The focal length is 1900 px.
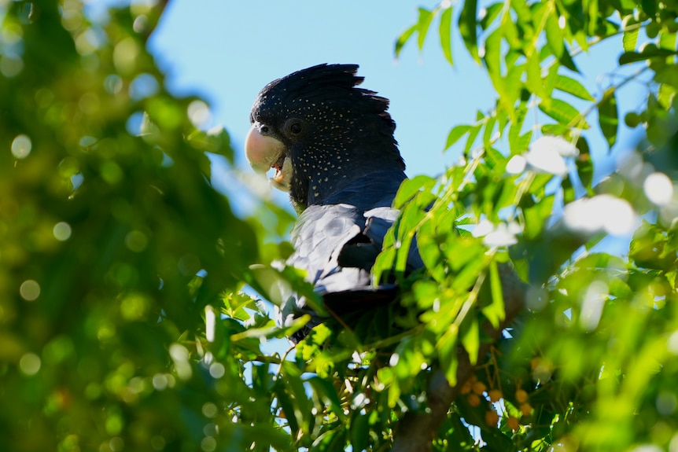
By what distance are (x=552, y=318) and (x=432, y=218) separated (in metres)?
1.17

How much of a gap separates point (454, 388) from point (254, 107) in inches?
202

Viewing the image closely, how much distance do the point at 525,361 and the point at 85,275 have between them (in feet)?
6.87

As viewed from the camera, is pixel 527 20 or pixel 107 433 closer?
pixel 107 433

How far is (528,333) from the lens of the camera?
2.50 meters

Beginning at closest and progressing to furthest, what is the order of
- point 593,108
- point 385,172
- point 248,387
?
1. point 593,108
2. point 248,387
3. point 385,172

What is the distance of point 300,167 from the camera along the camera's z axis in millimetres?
8523

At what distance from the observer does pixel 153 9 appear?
2.24 metres

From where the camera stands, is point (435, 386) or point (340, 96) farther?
point (340, 96)

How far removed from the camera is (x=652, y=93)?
317 centimetres

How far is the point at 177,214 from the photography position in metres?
2.10

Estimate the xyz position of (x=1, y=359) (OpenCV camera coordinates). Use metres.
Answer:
(-0.33, 0.13, 1.88)

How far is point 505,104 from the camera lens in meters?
3.13

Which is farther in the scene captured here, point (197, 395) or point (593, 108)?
point (593, 108)

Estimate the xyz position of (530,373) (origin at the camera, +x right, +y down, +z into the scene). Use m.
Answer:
(0.44, 0.34, 4.37)

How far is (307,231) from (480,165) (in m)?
2.23

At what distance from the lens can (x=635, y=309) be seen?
2266 millimetres

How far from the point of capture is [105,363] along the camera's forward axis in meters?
2.02

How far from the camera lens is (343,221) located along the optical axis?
19.0 ft

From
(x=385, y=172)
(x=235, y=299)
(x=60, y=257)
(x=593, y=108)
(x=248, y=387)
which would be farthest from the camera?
(x=385, y=172)

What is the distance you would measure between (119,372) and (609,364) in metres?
0.68

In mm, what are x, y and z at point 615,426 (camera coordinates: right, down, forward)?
(274, 199, 1890)

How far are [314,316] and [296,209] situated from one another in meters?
3.65
